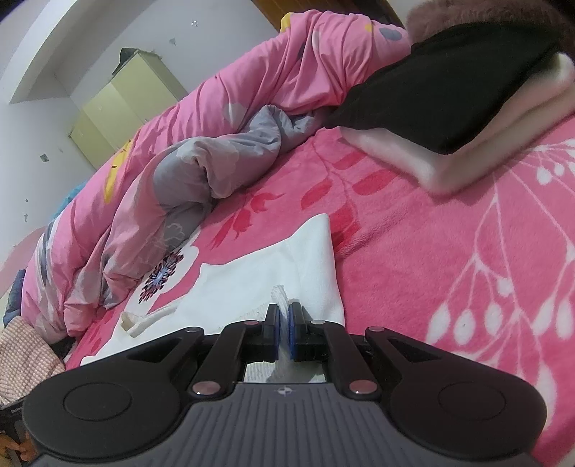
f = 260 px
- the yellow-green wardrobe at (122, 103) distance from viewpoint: 1706 mm
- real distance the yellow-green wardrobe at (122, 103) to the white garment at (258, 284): 2358 mm
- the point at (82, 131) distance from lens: 1752 mm
